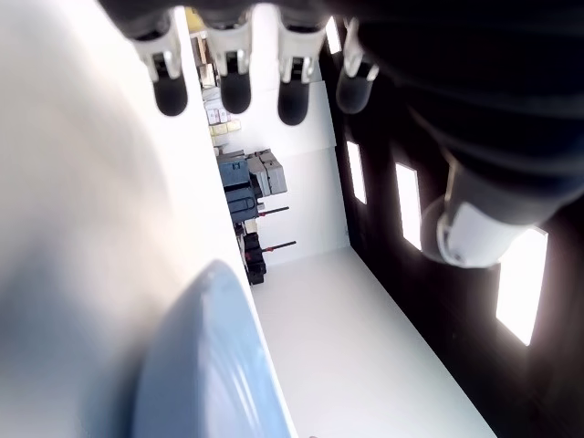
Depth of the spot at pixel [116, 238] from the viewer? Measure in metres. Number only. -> 0.09
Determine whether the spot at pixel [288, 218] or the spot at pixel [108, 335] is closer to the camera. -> spot at pixel [108, 335]
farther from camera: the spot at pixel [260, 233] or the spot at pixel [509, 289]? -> spot at pixel [260, 233]
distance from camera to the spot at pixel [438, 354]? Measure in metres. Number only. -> 2.94
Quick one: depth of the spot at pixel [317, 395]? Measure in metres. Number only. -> 2.65
